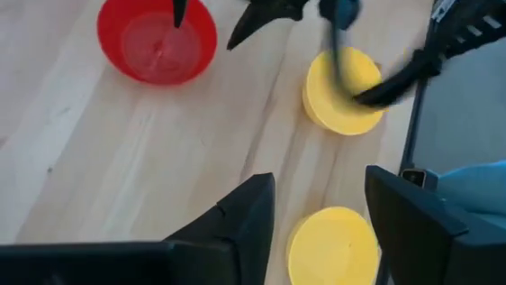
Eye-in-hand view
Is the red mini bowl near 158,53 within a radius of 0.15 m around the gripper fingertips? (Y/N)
N
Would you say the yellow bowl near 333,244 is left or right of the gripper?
right
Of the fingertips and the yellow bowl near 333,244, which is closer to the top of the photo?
the fingertips
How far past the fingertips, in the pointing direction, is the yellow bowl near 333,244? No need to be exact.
0.21 m
